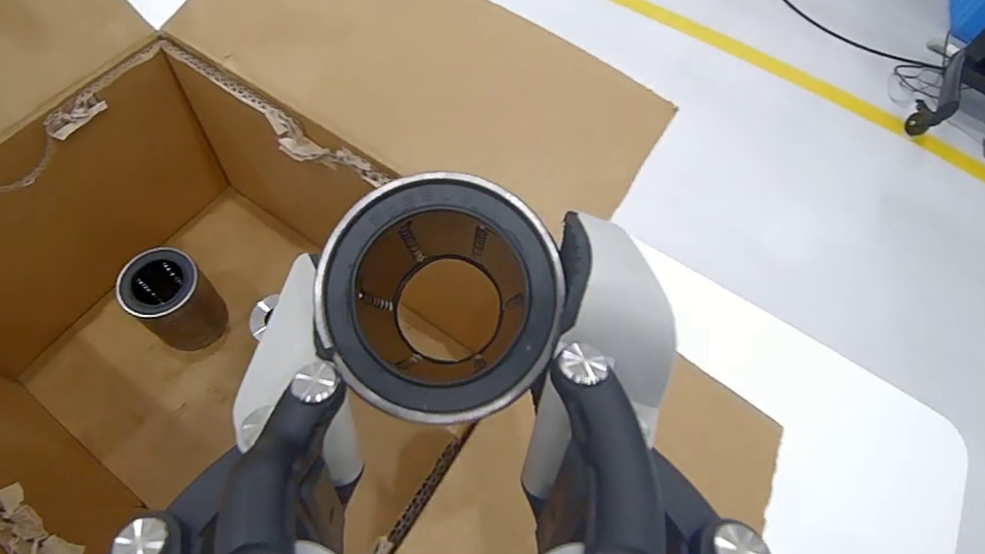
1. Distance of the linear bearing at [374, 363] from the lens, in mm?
That's 95 millimetres.
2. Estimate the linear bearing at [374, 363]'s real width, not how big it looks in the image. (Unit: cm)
It's about 4.8 centimetres across.
